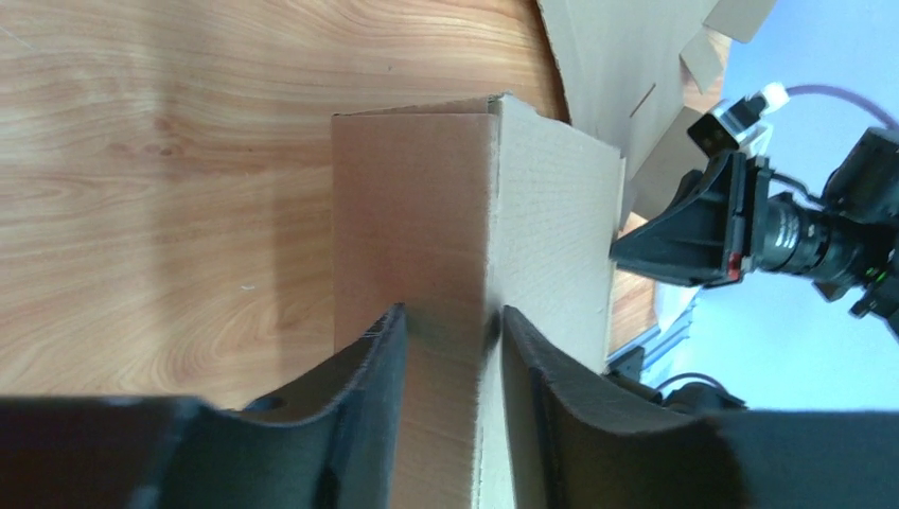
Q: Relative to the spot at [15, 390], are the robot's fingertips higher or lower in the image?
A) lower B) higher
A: B)
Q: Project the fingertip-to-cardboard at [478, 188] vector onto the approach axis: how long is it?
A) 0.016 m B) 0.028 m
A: A)
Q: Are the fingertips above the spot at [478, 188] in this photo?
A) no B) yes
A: A)
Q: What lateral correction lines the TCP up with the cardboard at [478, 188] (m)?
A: 0.007 m right
